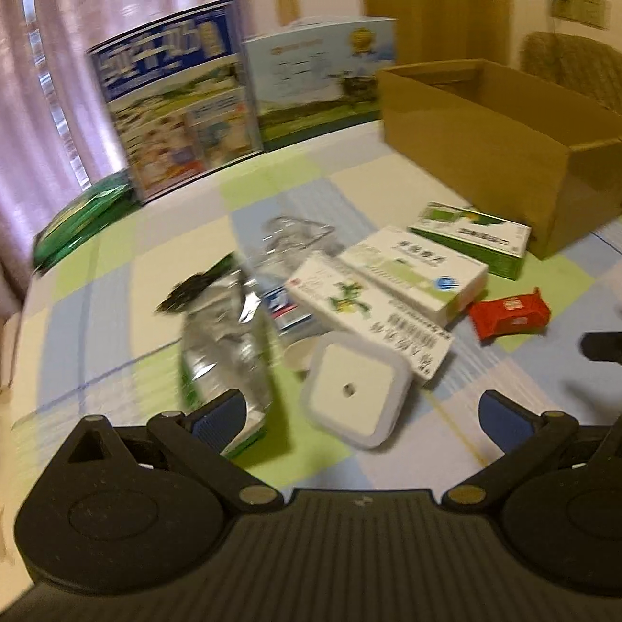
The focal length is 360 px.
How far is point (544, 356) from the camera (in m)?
0.264
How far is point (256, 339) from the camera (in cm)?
27.8
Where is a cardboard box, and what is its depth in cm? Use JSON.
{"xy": [528, 149], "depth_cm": 28.1}
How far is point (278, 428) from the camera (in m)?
0.243
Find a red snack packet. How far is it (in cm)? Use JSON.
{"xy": [526, 312], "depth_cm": 26.3}
